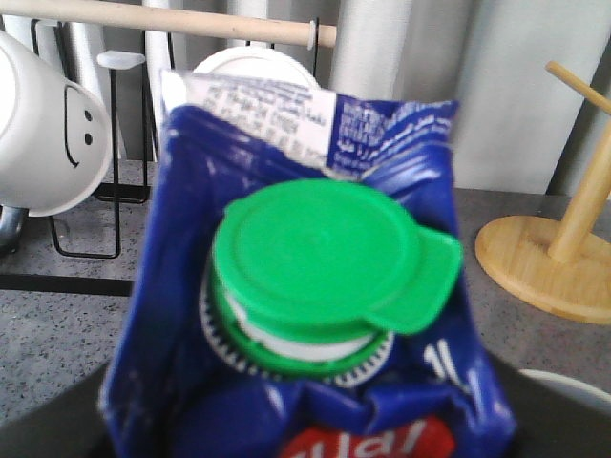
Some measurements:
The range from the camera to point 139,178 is 46 cm.
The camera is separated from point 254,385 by 7 cm.
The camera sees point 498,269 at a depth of 38 cm.
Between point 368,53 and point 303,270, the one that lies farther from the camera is point 368,53.
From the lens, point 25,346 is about 29 cm away.
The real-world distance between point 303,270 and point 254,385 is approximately 2 cm.
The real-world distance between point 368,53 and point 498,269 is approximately 22 cm.
